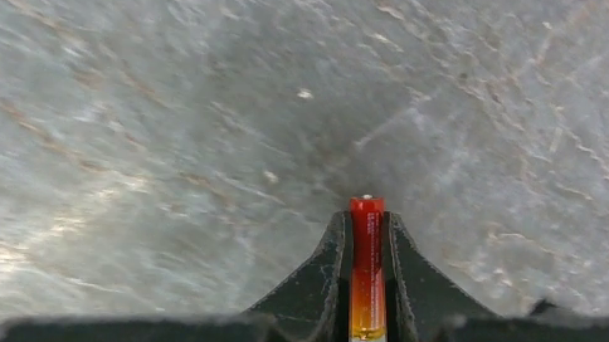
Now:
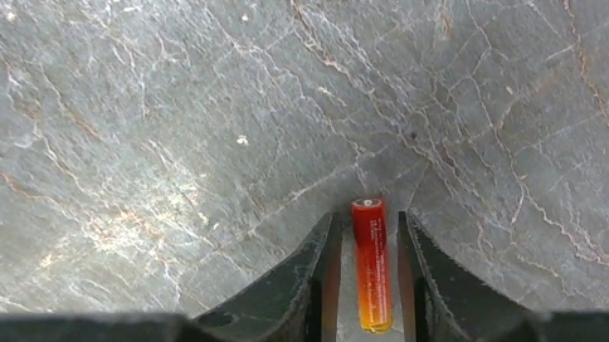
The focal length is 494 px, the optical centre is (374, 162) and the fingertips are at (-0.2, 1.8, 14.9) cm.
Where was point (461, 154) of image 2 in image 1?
[506, 90]
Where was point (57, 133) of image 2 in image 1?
[119, 103]
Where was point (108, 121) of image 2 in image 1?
[172, 85]
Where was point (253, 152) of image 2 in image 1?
[316, 105]
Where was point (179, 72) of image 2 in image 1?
[240, 28]
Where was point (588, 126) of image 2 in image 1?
out of view
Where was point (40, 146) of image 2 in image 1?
[103, 118]
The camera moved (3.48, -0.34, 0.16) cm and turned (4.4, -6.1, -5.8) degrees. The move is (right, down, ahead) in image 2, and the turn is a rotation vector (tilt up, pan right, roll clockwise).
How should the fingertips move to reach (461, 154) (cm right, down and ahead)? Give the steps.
Match in image 1: (506, 90)
Lens distortion: small
Corrected for the turn = (506, 90) rotated by (-4.4, 6.1, 5.8) degrees = (568, 143)
Parallax in x = 568 - 461 = 107 px
Pixels from centre = 568 - 374 = 194 px
Depth = (focal length · move right - pixels from centre · move ahead) / parallax = (494 · 3.48 - 194 · 0.16) / 107 = (1719.12 - 31.04) / 107 = 1688.08 / 107 = 15.8 cm
Right of the camera = (x - centre x) · depth / focal length = (461 - 374) · 15.8 / 494 = 2.8 cm
Down from the camera = (y - centre y) · depth / focal length = (154 - 162) · 15.8 / 494 = -0.3 cm
From the fingertips = (right, down, depth) - fingertips = (2.8, -0.3, 15.8) - (-0.2, 1.8, 14.9) = (3.0, -2.1, 0.9) cm
Would the fingertips close on that exact spot? no
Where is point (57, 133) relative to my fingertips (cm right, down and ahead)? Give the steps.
Match in image 1: (119, 103)
Lens distortion: small
Corrected for the turn = (119, 103) rotated by (-4.4, 6.1, 5.8) degrees = (189, 122)
Parallax in x = 189 - 57 = 132 px
Pixels from centre = 189 - 374 = -185 px
Depth = (focal length · move right - pixels from centre · move ahead) / parallax = (494 · 3.48 - (-185) · 0.16) / 132 = (1719.12 - (-29.6)) / 132 = 1748.72 / 132 = 13.2 cm
Right of the camera = (x - centre x) · depth / focal length = (57 - 374) · 13.2 / 494 = -8.5 cm
Down from the camera = (y - centre y) · depth / focal length = (133 - 162) · 13.2 / 494 = -0.8 cm
From the fingertips = (right, down, depth) - fingertips = (-8.5, -0.8, 13.2) - (-0.2, 1.8, 14.9) = (-8.3, -2.6, -1.7) cm
Would the fingertips close on that exact spot? no
